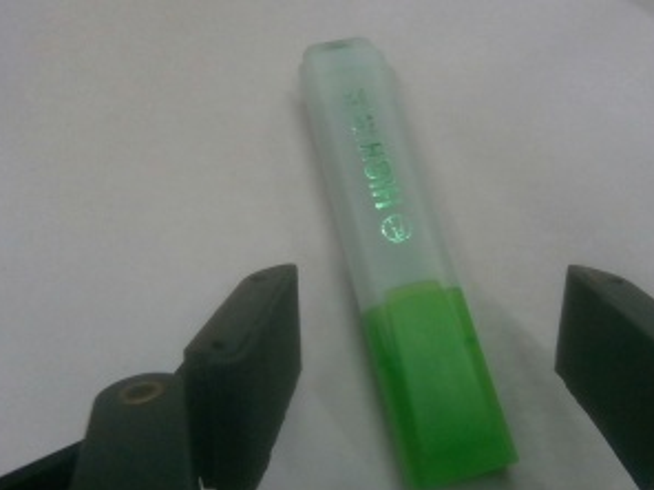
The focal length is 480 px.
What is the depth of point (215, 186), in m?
0.133
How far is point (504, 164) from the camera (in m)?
0.138
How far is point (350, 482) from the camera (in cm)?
10.5
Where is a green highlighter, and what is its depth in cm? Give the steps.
Location: (398, 265)
Opposite edges: (350, 275), (443, 247)
Size in the image = sqrt((443 - 350)^2 + (275 - 247)^2) = 97 px
True size ≈ 2.3 cm
Distance from the camera = focal length * true size / size in the image = 480 * 2.3 / 97 = 11.4 cm
